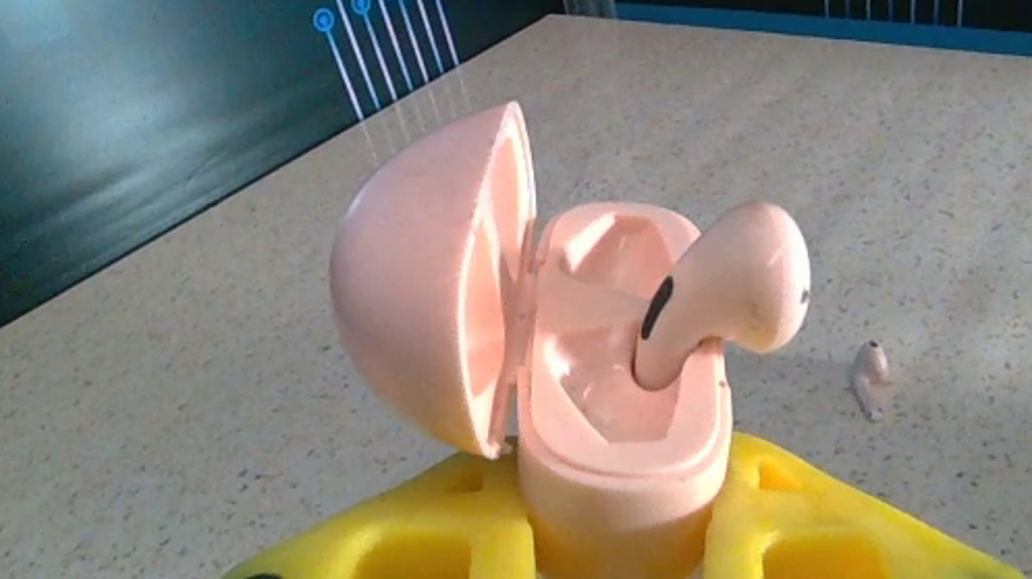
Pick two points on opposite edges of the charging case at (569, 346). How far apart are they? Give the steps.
Real size ≈ 4.5 cm
Opposite edges: (395, 157), (711, 501)
Size in pixels = √((711 - 395)² + (501 - 157)²) = 467 px
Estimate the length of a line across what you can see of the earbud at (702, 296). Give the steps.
Real size ≈ 1.8 cm
Opposite edges: (644, 316), (809, 260)
Size in pixels = √((809 - 644)² + (316 - 260)²) = 174 px
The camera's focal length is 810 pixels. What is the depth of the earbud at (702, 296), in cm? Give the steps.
Depth = focal length · real size / size in pixels = 810 · 1.8 / 174 = 8.4 cm
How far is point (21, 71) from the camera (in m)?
0.475
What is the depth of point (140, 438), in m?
0.378
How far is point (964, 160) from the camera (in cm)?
45.2
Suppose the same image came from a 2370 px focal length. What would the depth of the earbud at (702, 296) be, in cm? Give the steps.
Depth = focal length · real size / size in pixels = 2370 · 1.8 / 174 = 24.5 cm
